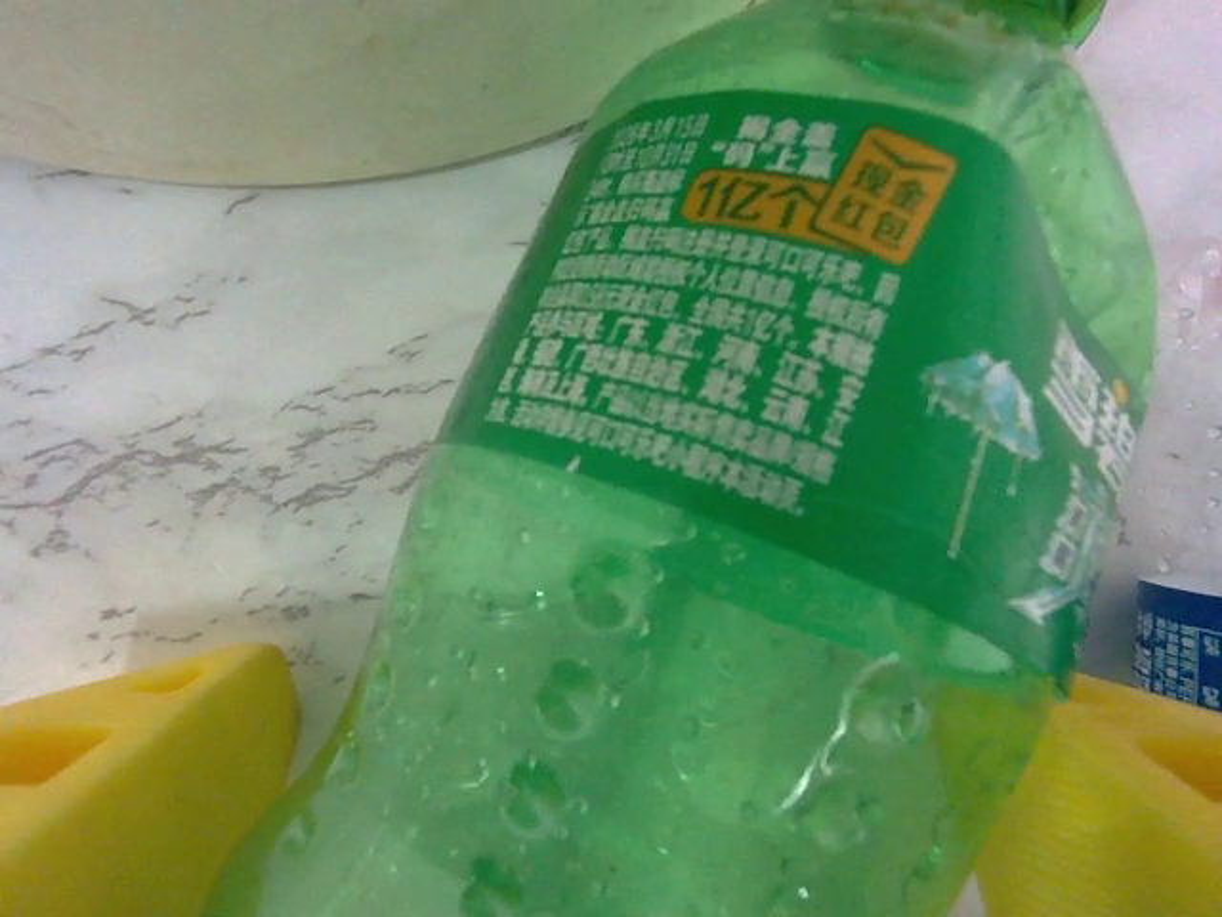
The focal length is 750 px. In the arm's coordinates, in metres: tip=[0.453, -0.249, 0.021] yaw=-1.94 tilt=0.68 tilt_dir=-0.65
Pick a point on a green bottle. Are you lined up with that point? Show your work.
Green bottle: at (728, 640)
Where the gripper would land, going straight down: (615, 688)
Offset right in the image ~ -0.001 m
Offset up in the image ~ 0.011 m
Image right, in the arm's axes = (cos(yaw), sin(yaw)) = (cos(-1.94), sin(-1.94)) = (-0.361, -0.933)
Image up, in the arm's axes = (-sin(yaw), cos(yaw)) = (0.933, -0.361)
Move = offset right * image right + offset up * image up = -0.001 * (-0.361, -0.933) + 0.011 * (0.933, -0.361) = (0.011, -0.003) m
New position = tip + move = (0.453, -0.249) + (0.011, -0.003) = (0.464, -0.252) m
Length of the move = sqrt(0.011**2 + (-0.003)**2) = 0.011 m
Lined up (within 0.02 m)? 0.011 < 0.02, so yes
